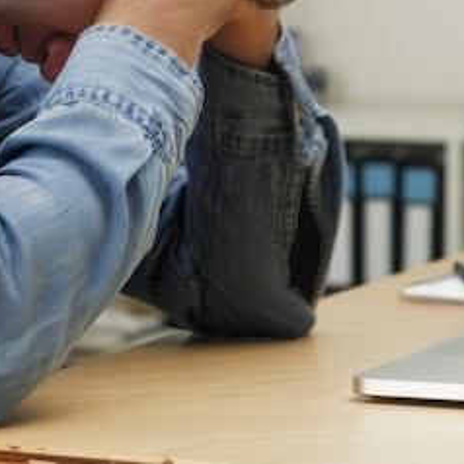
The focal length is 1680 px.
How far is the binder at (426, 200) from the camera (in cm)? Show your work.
Opposite edges: (404, 161), (404, 268)
Real span ~ 19.8 cm
Apparent span = 268 - 161 = 107 px
Depth = focal length * real span / apparent span = 1680 * 19.8 / 107 = 310.9 cm
